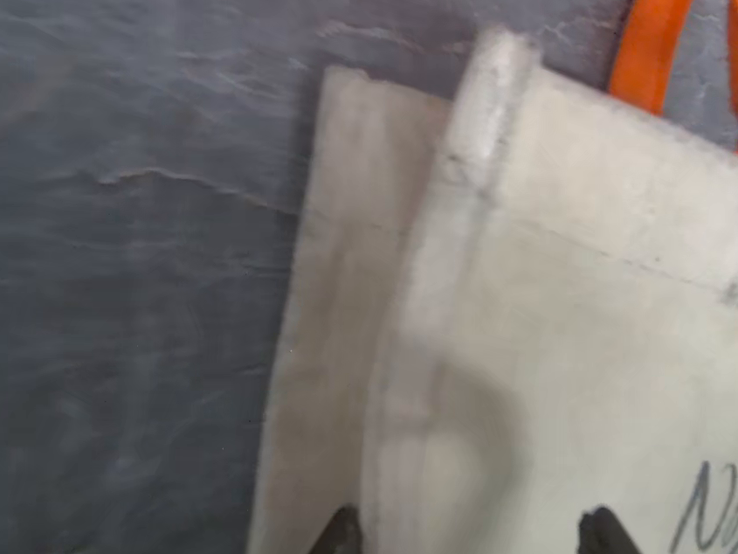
Q: What's the z-distance of the surface at (693,296) from the camera?
1: 17 cm 2: 36 cm 3: 25 cm 4: 12 cm
A: 4
Q: What's the z-distance of the surface at (679,503) from the camera?
1: 25 cm 2: 13 cm
A: 2
Q: What's the z-distance of the surface at (213,158) from the camera?
1: 11 cm 2: 24 cm
A: 1
Q: What's the z-distance of the surface at (614,321) from the camera?
1: 51 cm 2: 110 cm 3: 11 cm 4: 24 cm
A: 3
Q: What's the z-distance of the surface at (617,464) from the camera?
1: 12 cm 2: 25 cm
A: 1
